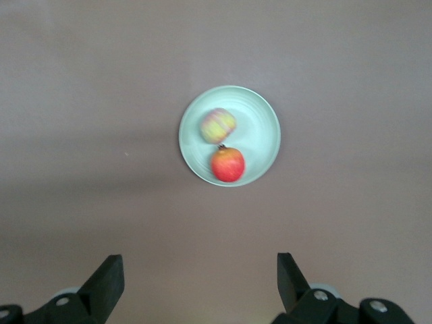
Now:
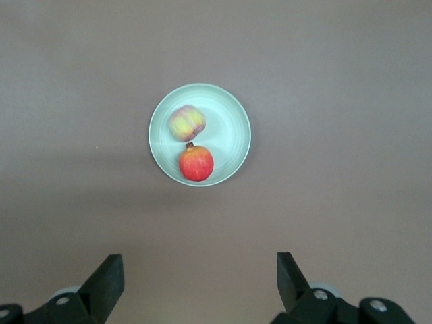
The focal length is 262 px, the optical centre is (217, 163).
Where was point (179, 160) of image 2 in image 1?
[212, 162]
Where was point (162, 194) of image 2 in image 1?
[193, 194]
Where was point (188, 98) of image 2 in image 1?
[217, 100]
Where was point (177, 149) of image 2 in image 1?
[208, 151]
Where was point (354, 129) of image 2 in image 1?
[377, 123]
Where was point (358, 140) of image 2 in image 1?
[381, 134]
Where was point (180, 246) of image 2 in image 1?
[212, 243]
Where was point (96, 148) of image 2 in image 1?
[126, 153]
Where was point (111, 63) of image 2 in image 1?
[137, 68]
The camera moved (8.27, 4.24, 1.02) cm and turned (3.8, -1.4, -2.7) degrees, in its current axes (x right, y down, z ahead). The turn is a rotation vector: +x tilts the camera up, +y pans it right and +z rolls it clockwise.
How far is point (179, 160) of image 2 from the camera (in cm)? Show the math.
Match in image 1: (212, 162)
Lens distortion: small
With the camera's turn undone = (212, 162) rotated by (-3.8, 1.4, 2.7) degrees = (218, 179)
Parallax in x = 218 − 179 = 39 px
Pixels from centre = 218 − 217 = 1 px
Depth = (focal length × move right − pixels from centre × move ahead) ÷ parallax = (262 × 8.27 − 1 × 1.02) ÷ 39 = (2166.74 − 1.02) ÷ 39 = 2165.72 ÷ 39 = 55.5 cm
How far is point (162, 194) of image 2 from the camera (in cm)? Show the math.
Match in image 1: (193, 194)
Lens distortion: small
With the camera's turn undone = (193, 194) rotated by (-3.8, 1.4, 2.7) degrees = (197, 211)
Parallax in x = 197 − 162 = 35 px
Pixels from centre = 197 − 217 = -20 px
Depth = (focal length × move right − pixels from centre × move ahead) ÷ parallax = (262 × 8.27 − (-20) × 1.02) ÷ 35 = (2166.74 − (-20.4)) ÷ 35 = 2187.14 ÷ 35 = 62.5 cm
